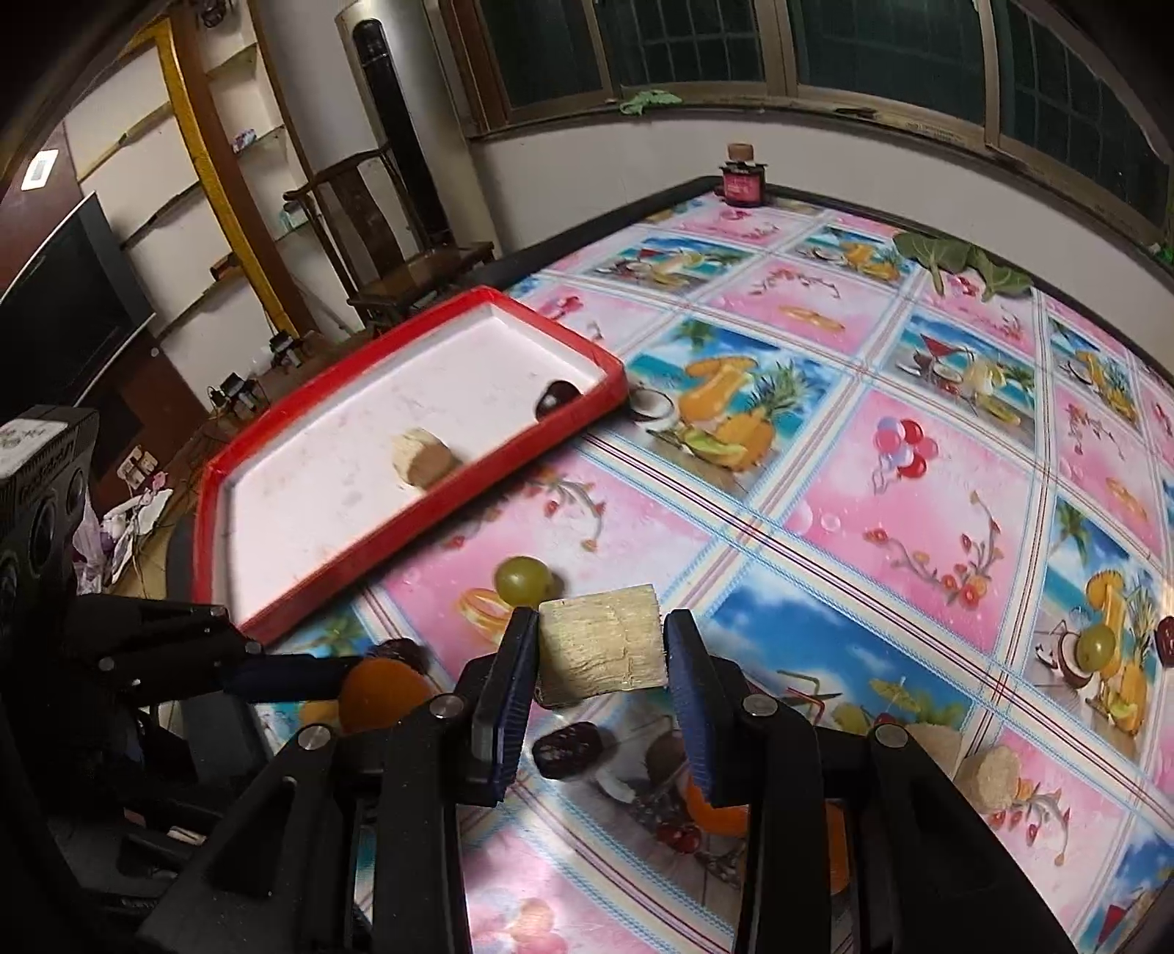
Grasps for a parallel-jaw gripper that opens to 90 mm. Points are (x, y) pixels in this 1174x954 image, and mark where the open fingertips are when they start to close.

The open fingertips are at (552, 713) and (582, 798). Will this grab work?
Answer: Yes

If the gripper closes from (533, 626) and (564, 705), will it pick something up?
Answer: No

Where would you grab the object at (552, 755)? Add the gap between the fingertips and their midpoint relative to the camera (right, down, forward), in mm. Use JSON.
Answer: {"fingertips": [[553, 709], [594, 798]], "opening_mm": 40, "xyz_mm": [-10, 94, 152]}

